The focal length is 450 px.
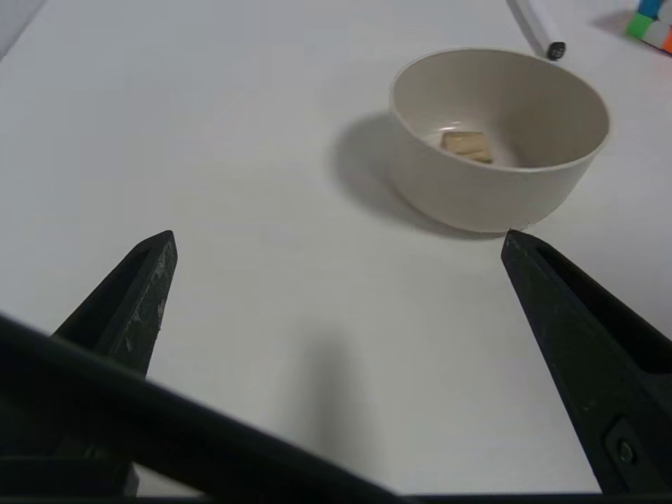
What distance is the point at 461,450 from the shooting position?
19.1 cm

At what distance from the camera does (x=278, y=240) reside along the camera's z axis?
0.256 meters

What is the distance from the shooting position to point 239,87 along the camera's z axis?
0.349 meters

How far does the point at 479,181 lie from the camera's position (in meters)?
0.216

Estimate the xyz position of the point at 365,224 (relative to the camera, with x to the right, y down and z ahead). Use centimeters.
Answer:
(1.7, -1.6, 26.5)

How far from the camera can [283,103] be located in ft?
1.109

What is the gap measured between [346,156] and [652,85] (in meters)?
0.252

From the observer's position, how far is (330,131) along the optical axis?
31.8 centimetres

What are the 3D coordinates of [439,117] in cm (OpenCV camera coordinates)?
(6.8, -8.9, 30.2)

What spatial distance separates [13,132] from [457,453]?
14.02 inches

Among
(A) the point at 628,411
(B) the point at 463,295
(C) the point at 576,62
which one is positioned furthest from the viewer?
(C) the point at 576,62

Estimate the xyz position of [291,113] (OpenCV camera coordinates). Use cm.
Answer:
(-3.3, -10.2, 32.9)

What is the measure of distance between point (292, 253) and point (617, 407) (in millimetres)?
186

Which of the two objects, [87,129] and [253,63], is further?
[253,63]

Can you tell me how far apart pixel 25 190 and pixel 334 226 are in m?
0.203

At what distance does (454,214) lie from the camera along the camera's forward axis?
24.5 cm

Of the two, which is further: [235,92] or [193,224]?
[235,92]

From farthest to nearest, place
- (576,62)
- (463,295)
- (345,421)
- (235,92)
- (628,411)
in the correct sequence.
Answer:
(576,62) > (235,92) > (463,295) > (345,421) > (628,411)

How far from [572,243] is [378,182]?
0.115 metres

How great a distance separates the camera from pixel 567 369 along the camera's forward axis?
0.310 ft

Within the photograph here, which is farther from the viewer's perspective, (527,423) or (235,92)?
(235,92)

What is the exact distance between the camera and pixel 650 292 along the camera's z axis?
0.243 m

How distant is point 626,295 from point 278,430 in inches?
7.41
